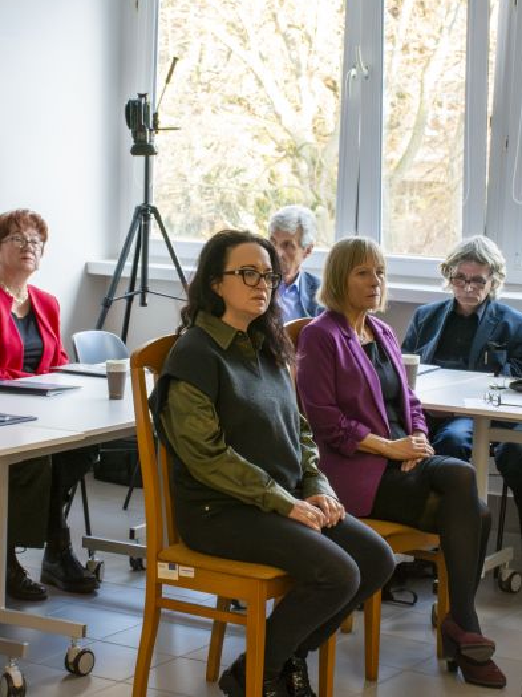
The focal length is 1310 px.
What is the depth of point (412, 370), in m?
4.164
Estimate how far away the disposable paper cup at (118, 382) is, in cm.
397.5
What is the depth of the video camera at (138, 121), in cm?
590.6
